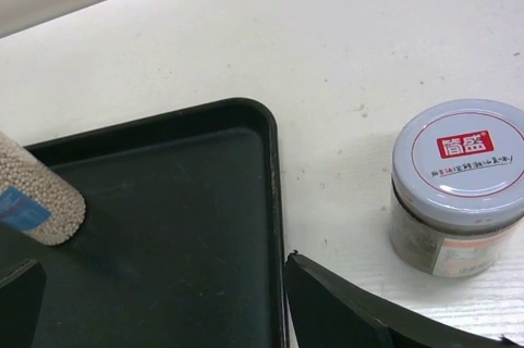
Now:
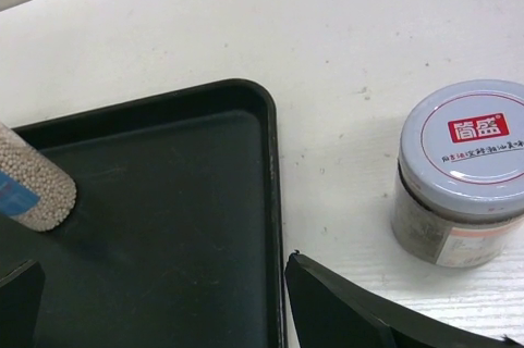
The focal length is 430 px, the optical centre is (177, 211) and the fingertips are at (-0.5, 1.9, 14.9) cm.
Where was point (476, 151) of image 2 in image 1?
[463, 166]
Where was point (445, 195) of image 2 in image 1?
[435, 207]
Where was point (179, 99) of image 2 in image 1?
[184, 117]
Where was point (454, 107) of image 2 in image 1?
[443, 124]
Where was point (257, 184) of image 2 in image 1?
[259, 198]
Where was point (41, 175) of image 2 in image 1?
[52, 191]
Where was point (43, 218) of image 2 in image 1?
[53, 232]
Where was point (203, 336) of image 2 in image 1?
[208, 346]
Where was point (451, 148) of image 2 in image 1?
[440, 163]
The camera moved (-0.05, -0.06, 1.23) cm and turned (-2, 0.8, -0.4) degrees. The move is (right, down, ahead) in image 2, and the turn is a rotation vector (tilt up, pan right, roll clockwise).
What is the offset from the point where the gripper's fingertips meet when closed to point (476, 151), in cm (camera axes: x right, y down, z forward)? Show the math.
In image 1: (463, 166)
Lens distortion: small
Without the rotation = (463, 166) rotated by (2, -0.8, 0.4) degrees = (456, 153)
Shift in x = 456 - 476 = -20 px
Pixels from centre = 456 - 177 = 279 px
Depth = (focal length · move right - pixels from centre · move ahead) / shift = (430 · (-0.05) - 279 · 1.23) / (-20) = (-21.5 - 343.17) / (-20) = -364.67 / (-20) = 18.2 cm
Right of the camera ≈ 12.9 cm
Down from the camera ≈ -2.6 cm
From the fingertips = (right, down, depth) - fingertips = (12.9, -2.6, 18.2) - (-0.5, 1.9, 14.9) = (13.4, -4.5, 3.3) cm
Between the fingers? no
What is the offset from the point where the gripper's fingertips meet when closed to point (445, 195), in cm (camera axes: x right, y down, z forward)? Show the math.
In image 1: (435, 207)
Lens distortion: small
Without the rotation = (435, 207) rotated by (2, -0.8, 0.4) degrees = (427, 194)
Shift in x = 427 - 445 = -18 px
Pixels from centre = 427 - 177 = 250 px
Depth = (focal length · move right - pixels from centre · move ahead) / shift = (430 · (-0.05) - 250 · 1.23) / (-18) = (-21.5 - 307.5) / (-18) = -329 / (-18) = 18.3 cm
Right of the camera = (x - centre x) · depth / focal length = (445 - 177) · 18.3 / 430 = 11.4 cm
Down from the camera = (y - centre y) · depth / focal length = (195 - 211) · 18.3 / 430 = -0.7 cm
From the fingertips = (right, down, depth) - fingertips = (11.4, -0.7, 18.3) - (-0.5, 1.9, 14.9) = (11.9, -2.6, 3.4) cm
Between the fingers? no
